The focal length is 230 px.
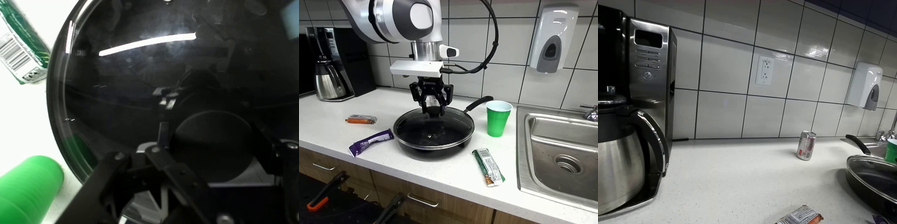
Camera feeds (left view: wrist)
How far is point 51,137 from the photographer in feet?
0.990

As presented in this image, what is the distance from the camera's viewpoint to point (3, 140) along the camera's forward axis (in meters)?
0.310

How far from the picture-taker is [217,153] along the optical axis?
14.8 cm

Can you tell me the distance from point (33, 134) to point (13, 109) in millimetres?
38

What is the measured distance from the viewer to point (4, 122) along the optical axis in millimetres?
300

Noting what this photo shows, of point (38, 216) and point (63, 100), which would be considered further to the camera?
point (38, 216)

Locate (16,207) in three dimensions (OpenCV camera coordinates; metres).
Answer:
(-0.124, 0.090, 0.225)

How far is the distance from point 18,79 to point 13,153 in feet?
0.382

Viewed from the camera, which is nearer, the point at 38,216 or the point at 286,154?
the point at 286,154

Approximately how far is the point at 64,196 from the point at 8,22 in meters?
0.233

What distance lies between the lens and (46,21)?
0.248 m

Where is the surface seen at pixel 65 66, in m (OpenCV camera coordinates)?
(-0.075, -0.041, 0.210)

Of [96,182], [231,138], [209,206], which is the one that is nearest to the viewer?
[209,206]

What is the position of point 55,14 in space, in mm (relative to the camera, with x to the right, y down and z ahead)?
(-97, -102, 245)

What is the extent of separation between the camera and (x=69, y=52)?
0.675ft

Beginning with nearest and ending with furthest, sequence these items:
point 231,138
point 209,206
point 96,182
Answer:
point 209,206
point 96,182
point 231,138

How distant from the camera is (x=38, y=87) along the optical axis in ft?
0.911

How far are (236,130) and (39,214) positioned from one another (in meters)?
0.223

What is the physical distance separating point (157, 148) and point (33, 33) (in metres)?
0.203

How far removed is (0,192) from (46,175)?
0.057 m

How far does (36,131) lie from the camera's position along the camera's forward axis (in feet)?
0.985

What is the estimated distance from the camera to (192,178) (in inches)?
3.49

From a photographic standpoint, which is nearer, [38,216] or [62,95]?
[62,95]
